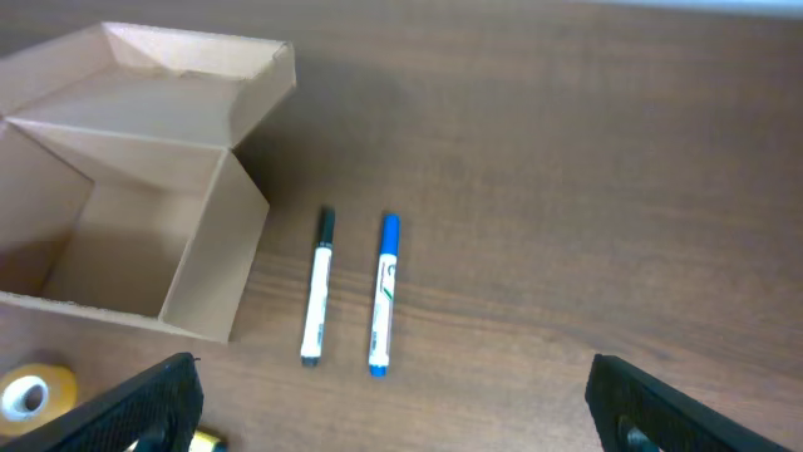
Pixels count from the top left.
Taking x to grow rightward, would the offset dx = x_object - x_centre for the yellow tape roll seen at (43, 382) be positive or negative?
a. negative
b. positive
a
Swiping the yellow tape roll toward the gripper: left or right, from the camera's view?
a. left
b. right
b
